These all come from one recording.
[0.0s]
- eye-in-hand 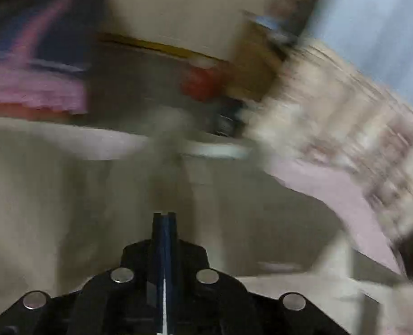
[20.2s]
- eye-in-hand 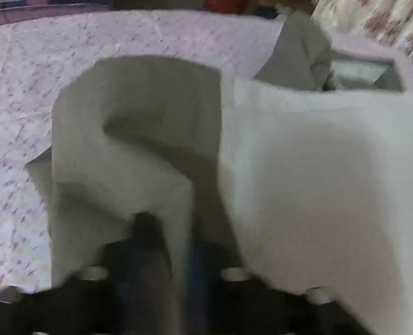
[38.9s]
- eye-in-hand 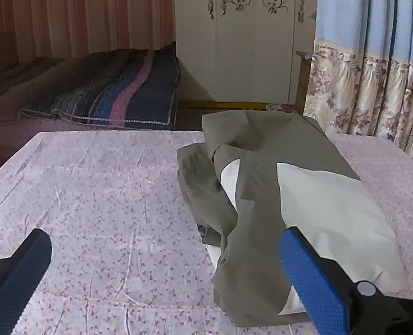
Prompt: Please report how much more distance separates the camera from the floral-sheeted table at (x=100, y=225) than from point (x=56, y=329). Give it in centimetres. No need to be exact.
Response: 15

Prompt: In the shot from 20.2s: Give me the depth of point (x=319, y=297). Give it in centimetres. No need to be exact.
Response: 7

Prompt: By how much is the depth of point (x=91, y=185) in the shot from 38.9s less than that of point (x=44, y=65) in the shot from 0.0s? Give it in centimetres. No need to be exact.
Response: 44

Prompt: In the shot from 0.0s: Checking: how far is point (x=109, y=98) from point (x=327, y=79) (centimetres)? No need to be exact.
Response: 147

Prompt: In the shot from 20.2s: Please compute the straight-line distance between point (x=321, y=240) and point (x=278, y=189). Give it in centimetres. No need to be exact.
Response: 5

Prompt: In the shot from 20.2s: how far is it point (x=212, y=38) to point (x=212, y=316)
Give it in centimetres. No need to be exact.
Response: 32

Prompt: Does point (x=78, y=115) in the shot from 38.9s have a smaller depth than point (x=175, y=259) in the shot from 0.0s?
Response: Nope

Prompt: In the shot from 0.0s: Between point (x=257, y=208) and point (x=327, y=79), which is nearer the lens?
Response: point (x=257, y=208)

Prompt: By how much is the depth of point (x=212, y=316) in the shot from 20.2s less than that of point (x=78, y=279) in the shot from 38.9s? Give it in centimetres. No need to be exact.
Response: 23

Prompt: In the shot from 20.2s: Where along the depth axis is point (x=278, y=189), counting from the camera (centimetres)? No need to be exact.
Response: 18

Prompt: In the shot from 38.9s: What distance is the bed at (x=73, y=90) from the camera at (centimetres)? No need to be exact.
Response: 157

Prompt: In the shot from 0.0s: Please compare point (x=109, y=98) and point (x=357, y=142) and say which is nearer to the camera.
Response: point (x=357, y=142)

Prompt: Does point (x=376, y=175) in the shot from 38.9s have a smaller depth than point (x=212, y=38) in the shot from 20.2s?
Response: Nope

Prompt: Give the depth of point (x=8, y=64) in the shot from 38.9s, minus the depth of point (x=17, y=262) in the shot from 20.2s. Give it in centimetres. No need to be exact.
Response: 246

